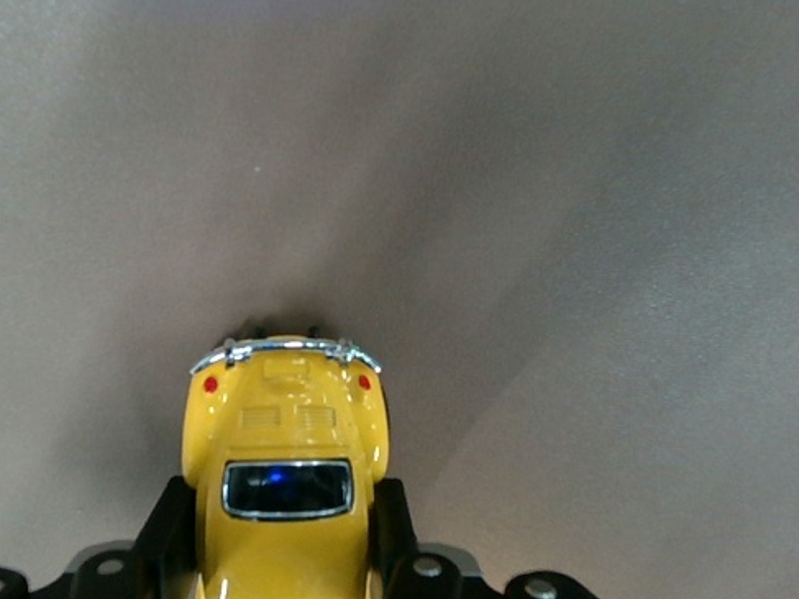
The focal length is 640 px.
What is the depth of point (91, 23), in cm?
11.6
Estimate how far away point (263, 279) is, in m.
0.141
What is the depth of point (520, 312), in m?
0.153
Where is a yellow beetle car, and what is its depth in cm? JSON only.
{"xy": [286, 506], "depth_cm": 12.5}
